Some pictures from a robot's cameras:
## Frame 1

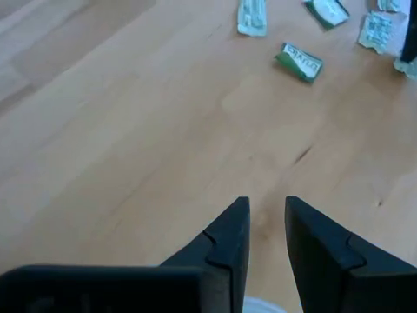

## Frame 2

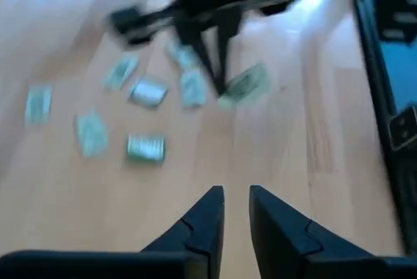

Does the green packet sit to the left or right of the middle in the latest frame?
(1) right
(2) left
(2) left
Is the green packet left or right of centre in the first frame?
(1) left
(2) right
(2) right
